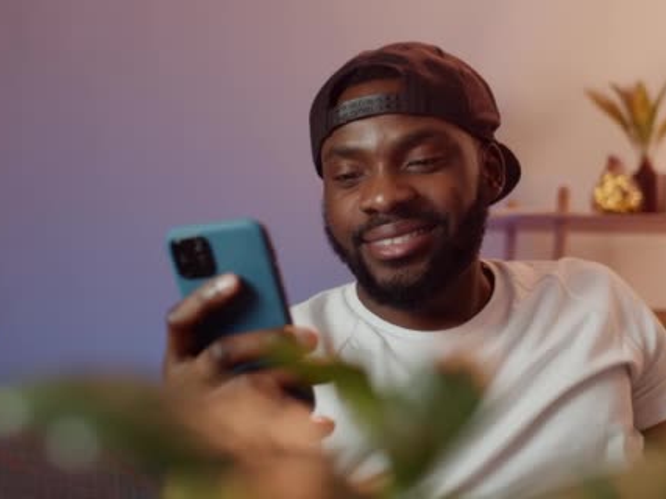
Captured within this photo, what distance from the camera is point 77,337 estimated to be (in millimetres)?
3172

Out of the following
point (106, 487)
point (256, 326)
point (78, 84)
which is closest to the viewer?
point (256, 326)

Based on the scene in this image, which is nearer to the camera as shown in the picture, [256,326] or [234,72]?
[256,326]

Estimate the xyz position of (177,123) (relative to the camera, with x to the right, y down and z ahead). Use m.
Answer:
(-0.50, -0.41, 3.27)

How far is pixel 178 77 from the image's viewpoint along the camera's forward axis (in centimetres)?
327

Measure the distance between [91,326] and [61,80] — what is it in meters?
0.77

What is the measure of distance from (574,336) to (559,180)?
9.24 ft

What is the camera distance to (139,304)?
324 cm

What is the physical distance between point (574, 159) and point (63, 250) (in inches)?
74.7

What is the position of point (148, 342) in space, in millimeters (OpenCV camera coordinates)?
(-589, 297, 3249)

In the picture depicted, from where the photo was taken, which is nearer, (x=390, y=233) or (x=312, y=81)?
(x=390, y=233)

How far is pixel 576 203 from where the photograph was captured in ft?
12.5

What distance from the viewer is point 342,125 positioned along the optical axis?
3.47 ft

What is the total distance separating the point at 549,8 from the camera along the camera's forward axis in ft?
12.6

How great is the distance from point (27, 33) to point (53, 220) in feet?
1.90

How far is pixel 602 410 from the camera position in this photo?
1.02 m

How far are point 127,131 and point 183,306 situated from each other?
9.09 ft

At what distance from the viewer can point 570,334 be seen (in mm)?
1057

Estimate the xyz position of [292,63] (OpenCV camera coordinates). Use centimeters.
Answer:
(-14, -63, 343)

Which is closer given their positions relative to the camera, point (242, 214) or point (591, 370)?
point (591, 370)

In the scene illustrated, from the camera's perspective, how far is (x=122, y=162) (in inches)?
126

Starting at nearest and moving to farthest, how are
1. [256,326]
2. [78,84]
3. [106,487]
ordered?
1. [256,326]
2. [106,487]
3. [78,84]

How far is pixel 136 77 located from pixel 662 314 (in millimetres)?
1935
